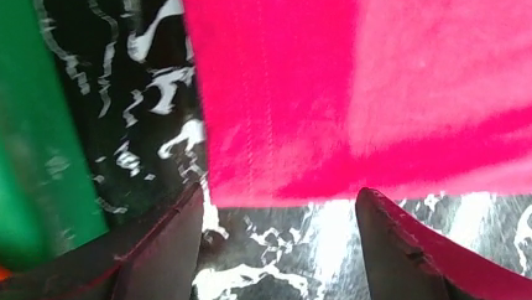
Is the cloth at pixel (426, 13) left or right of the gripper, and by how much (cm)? right 4.3
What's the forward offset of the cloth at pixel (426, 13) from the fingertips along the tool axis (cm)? 3.5
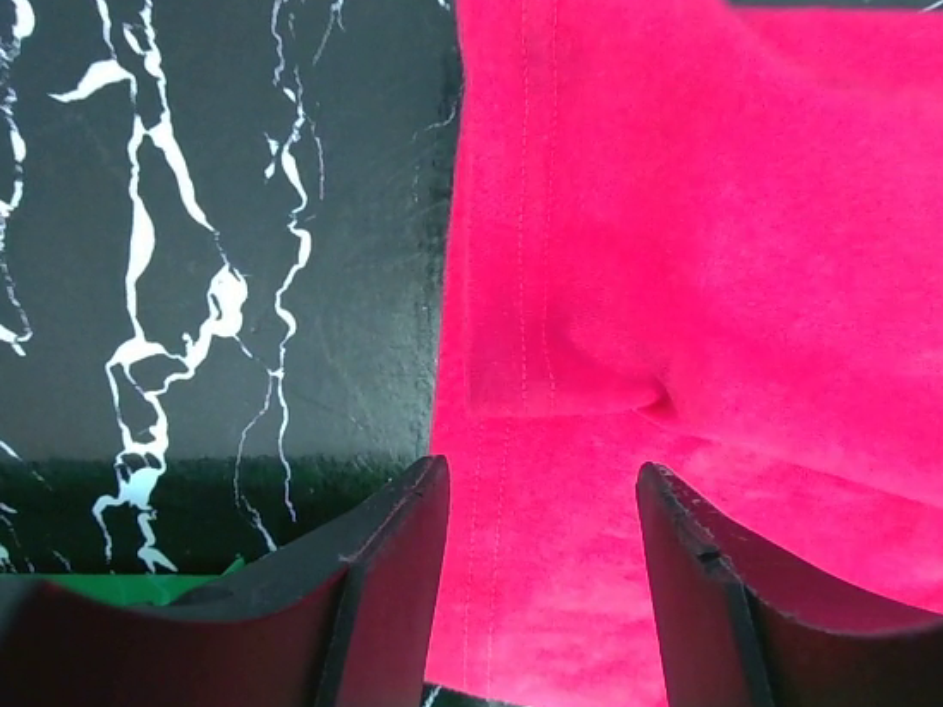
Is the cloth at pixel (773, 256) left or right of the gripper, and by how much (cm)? right 5.4
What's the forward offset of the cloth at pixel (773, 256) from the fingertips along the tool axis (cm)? 4.5
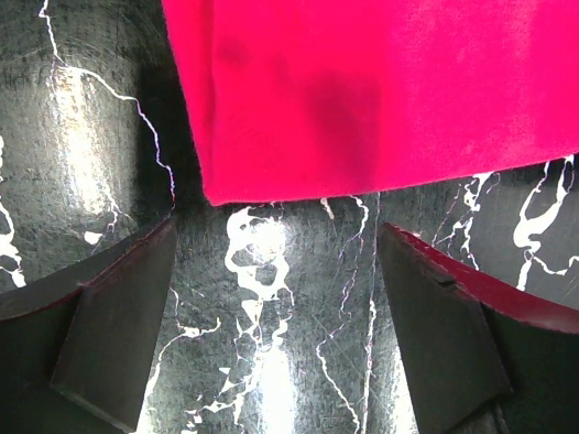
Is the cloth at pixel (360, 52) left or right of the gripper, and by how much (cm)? right 2.8
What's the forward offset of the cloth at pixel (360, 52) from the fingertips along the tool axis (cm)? 4.7
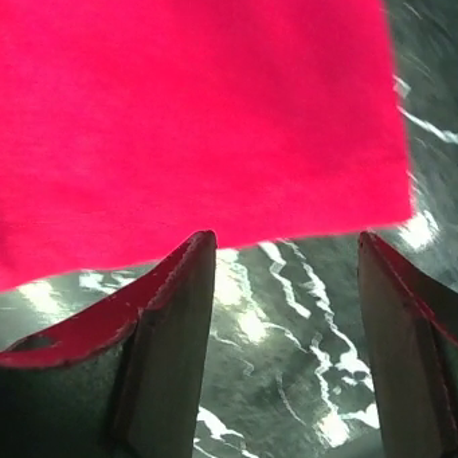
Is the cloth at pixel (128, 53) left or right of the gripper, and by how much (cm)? left 5.1
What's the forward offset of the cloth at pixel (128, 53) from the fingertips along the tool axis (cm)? 6.2
